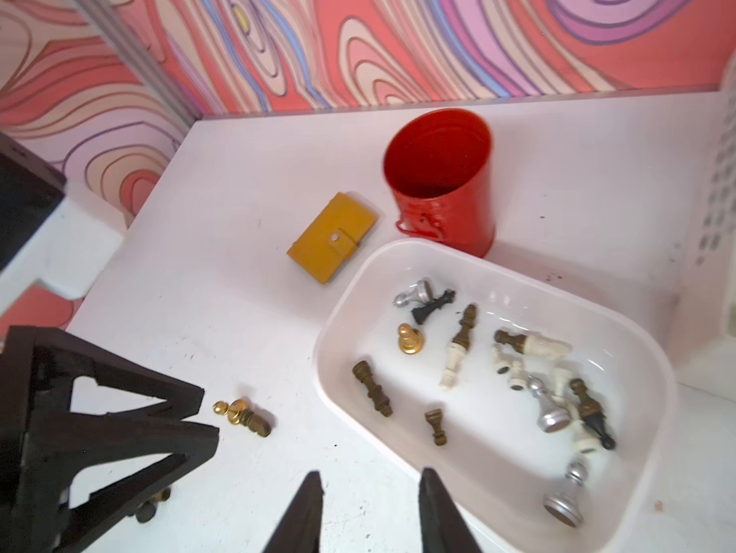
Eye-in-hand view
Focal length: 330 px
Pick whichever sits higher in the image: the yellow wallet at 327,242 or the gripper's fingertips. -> The yellow wallet at 327,242
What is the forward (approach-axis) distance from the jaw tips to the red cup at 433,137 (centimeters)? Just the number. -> 29.1
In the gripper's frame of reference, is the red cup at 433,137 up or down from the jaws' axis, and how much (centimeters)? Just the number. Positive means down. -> -7.2
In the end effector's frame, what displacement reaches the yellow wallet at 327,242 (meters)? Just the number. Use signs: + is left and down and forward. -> 0.060, 0.043, 0.341
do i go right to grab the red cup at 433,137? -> Yes
